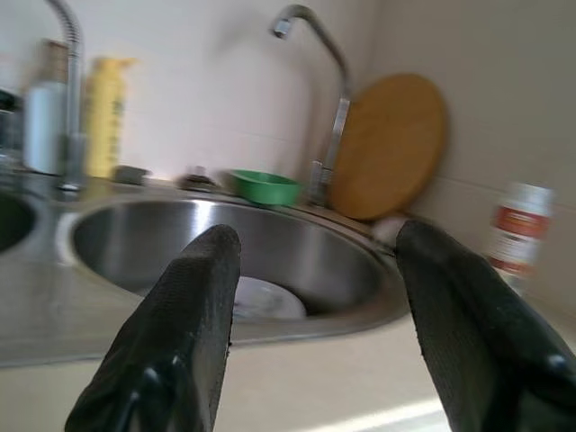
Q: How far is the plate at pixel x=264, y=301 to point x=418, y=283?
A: About 53.9 cm
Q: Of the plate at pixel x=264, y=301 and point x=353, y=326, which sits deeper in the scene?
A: The plate at pixel x=264, y=301
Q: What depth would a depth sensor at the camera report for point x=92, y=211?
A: About 45.4 cm
